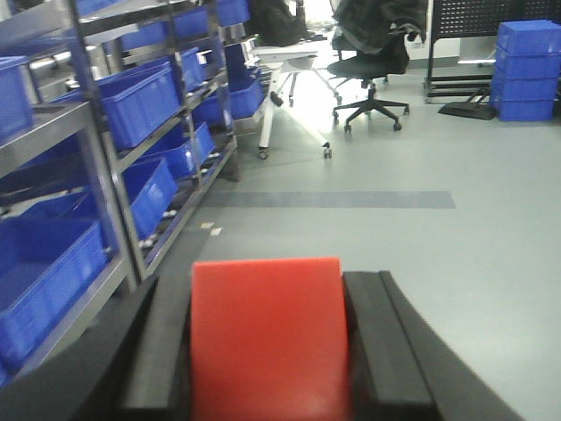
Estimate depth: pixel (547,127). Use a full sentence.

The depth of pixel (547,127) is 3.08 m.

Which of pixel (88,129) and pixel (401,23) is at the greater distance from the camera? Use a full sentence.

In this photo, of pixel (88,129) and pixel (401,23), the more distant one is pixel (401,23).

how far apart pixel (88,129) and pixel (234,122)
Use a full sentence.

Measured point to point, pixel (88,129) and pixel (234,122) are 1.54 m apart.

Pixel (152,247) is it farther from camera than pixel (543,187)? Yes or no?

no

